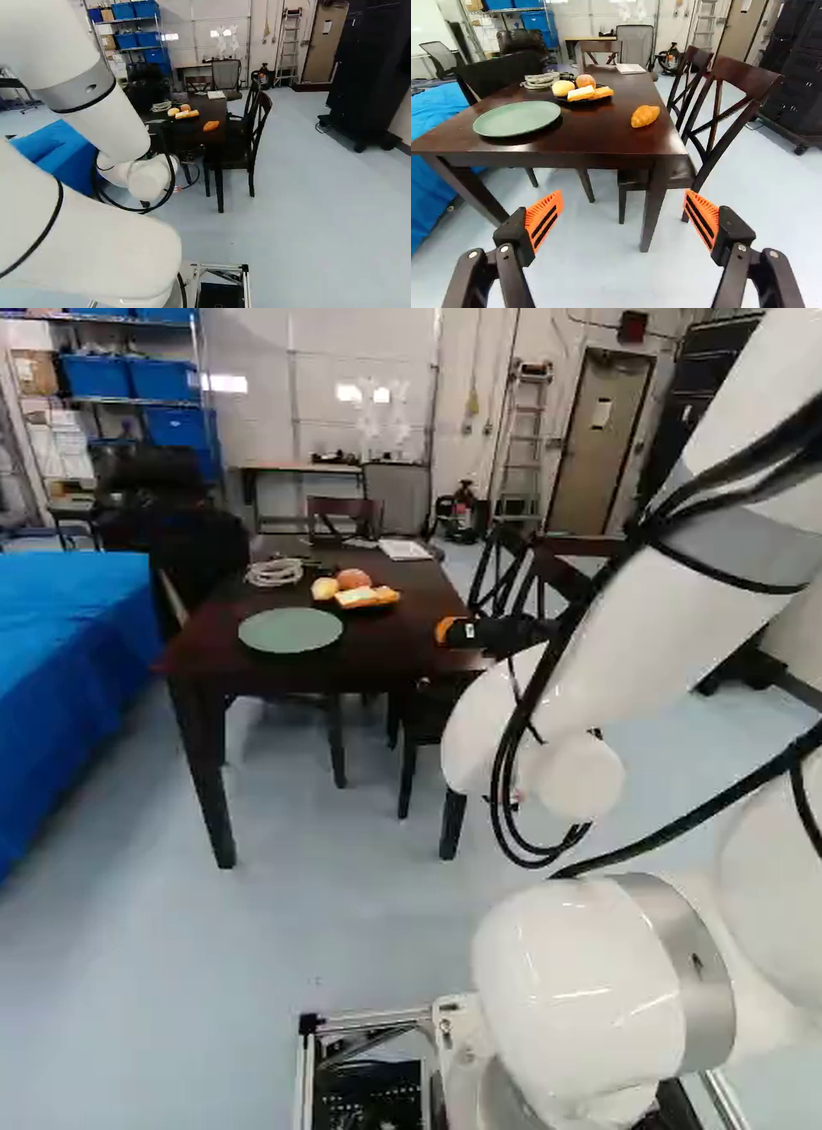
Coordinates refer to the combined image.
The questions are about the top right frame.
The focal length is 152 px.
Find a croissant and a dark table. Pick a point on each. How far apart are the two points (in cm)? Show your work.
Croissant: pixel (645, 115), depth ≈ 46.8 cm
Dark table: pixel (604, 138), depth ≈ 42.9 cm
Offset in the image plane ≈ 14.4 cm
Depth offset = 46.8 − 42.9 = 3.9 cm
Total distance = √(offset in the image plane² + depth offset²) = √(14.4² + 3.9²) = 14.9 cm
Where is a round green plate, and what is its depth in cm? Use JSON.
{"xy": [517, 119], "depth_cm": 49.7}
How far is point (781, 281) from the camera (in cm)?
8.2
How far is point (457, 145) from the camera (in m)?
0.392
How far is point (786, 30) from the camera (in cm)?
172.7
